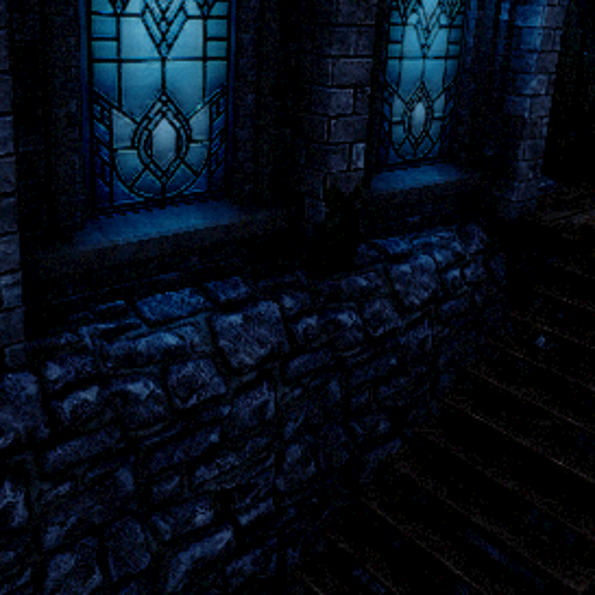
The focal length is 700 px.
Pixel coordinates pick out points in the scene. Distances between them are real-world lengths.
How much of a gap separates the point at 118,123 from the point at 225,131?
95cm

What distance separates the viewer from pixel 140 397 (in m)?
5.12

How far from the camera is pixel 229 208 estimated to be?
5.73 m

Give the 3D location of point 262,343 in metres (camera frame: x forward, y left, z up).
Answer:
(5.76, 0.28, -0.33)

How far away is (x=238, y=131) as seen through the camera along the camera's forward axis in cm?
559

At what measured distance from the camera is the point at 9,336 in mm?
4471

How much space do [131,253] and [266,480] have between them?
231cm

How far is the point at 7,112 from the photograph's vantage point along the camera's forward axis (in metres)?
3.94

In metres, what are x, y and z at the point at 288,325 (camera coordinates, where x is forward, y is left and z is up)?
(6.03, 0.07, -0.20)

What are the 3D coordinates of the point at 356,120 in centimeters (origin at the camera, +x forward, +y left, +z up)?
(578, -50, 153)

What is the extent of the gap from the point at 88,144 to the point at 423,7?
3683 millimetres

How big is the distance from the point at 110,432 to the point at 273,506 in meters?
1.82

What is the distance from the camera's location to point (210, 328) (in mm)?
5613

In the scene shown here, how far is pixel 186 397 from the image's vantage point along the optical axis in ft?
17.7

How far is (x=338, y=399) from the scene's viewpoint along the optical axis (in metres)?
6.50

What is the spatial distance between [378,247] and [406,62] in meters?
1.88

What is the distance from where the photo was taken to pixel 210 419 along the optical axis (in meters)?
5.52

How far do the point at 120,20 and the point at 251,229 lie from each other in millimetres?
1967
